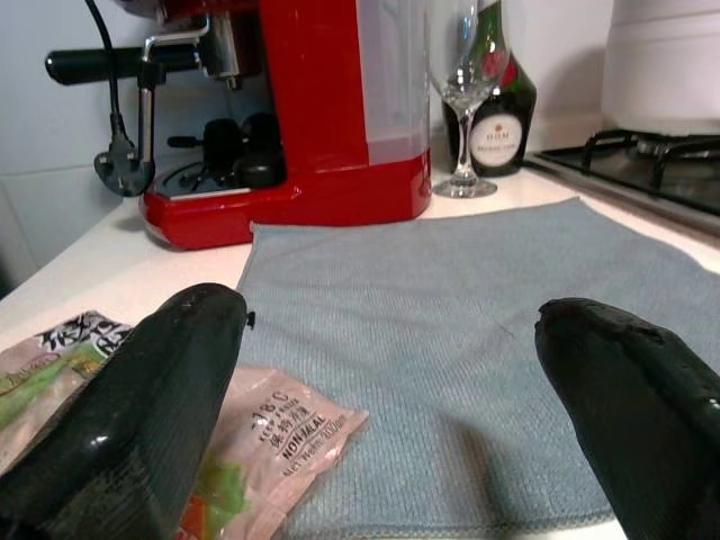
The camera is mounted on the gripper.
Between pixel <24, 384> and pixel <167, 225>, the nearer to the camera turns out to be pixel <24, 384>.
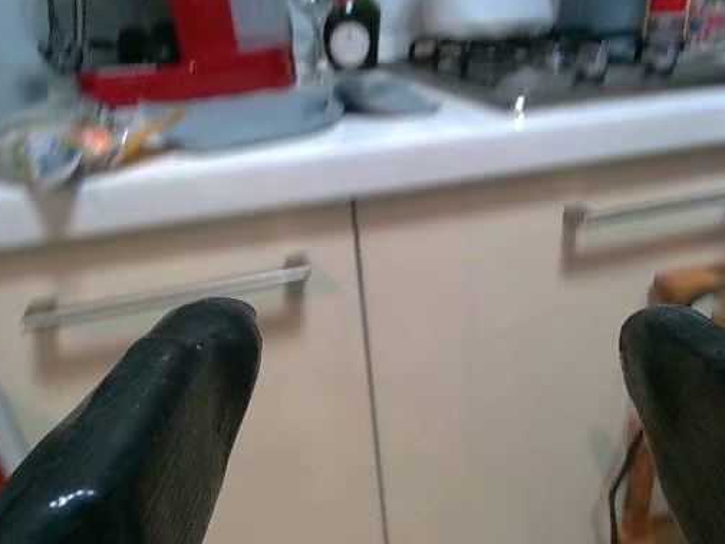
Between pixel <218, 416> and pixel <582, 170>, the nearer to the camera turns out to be pixel <218, 416>.
